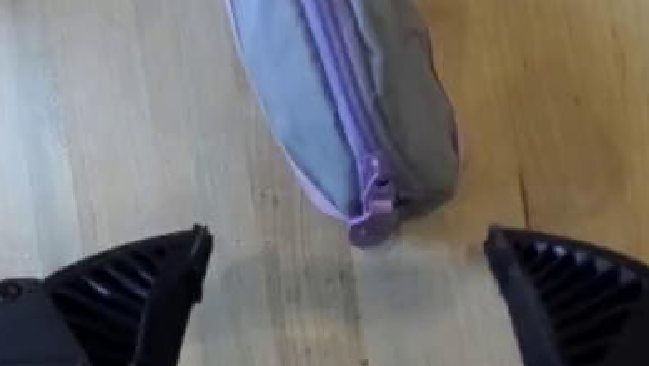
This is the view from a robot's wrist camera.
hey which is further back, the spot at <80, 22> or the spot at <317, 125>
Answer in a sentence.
Between the spot at <80, 22> and the spot at <317, 125>, the one lying at greater depth is the spot at <80, 22>.
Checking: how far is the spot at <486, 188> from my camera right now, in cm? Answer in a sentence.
From the viewpoint of this photo, the spot at <486, 188> is 30.7 centimeters away.
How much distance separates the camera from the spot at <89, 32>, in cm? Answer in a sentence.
The image puts the spot at <89, 32> at a depth of 32.9 centimeters.
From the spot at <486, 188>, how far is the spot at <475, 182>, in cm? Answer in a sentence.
The spot at <486, 188> and the spot at <475, 182> sit about 0.7 centimeters from each other.
